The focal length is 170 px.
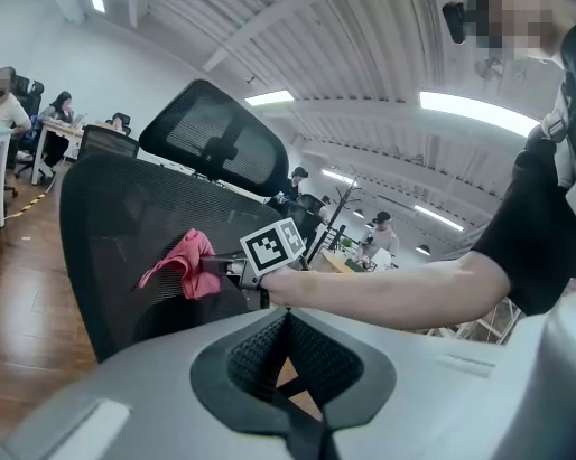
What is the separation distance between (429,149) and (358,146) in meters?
1.635

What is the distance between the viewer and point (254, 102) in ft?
8.511

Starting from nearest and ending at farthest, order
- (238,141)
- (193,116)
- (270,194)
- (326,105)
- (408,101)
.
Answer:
(193,116) < (238,141) < (270,194) < (408,101) < (326,105)

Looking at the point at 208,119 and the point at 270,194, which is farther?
the point at 270,194

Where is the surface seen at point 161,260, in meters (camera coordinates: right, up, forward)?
(-0.230, -0.056, 0.263)

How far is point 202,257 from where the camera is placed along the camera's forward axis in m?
0.296

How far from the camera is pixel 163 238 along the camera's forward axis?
26.4 cm

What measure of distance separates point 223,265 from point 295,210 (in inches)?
63.72

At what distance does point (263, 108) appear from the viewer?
135.44 inches

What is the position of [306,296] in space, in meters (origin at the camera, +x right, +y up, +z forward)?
(0.028, -0.102, 0.248)

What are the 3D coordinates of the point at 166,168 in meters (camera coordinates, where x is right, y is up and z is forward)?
(-0.219, 0.111, 0.255)

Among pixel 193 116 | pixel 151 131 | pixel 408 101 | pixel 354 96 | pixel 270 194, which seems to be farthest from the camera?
pixel 354 96

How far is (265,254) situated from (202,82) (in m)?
0.315

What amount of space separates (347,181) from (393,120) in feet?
8.327

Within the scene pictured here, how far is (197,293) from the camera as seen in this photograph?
287 millimetres

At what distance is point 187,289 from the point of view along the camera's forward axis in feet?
0.925

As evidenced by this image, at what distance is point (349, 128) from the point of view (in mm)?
2999

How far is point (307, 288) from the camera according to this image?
250 mm

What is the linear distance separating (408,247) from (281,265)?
551.4 cm

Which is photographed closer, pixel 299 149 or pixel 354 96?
pixel 354 96

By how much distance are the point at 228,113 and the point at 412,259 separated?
5643mm

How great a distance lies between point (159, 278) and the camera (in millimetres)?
259

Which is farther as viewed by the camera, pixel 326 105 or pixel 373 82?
pixel 326 105
